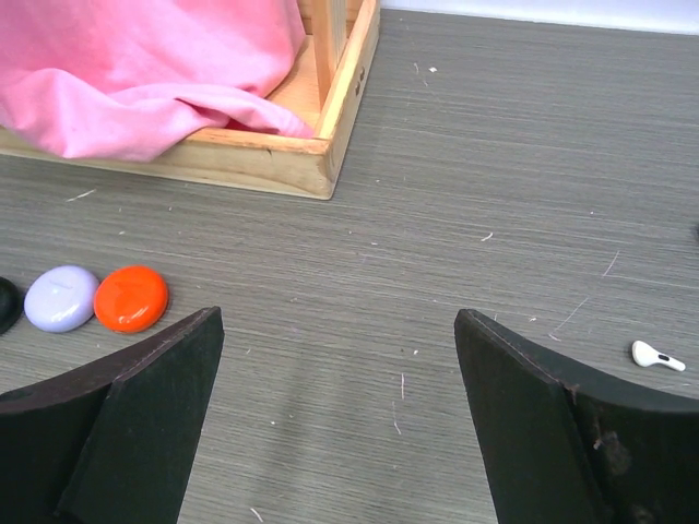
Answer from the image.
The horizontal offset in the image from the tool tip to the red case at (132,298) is 14.2 centimeters left.
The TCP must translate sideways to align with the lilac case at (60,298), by 19.2 centimeters left.
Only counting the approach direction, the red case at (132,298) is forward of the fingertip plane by 8.8 centimeters.
